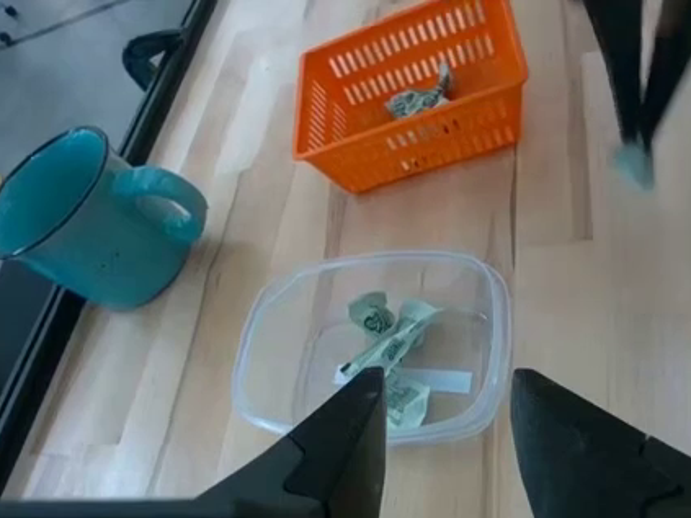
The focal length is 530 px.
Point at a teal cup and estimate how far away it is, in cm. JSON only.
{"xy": [97, 219], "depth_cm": 34.6}
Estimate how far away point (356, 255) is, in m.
0.354
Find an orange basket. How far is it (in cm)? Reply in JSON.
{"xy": [370, 149], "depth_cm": 33.2}
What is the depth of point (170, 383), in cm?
36.2
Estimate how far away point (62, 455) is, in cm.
36.8
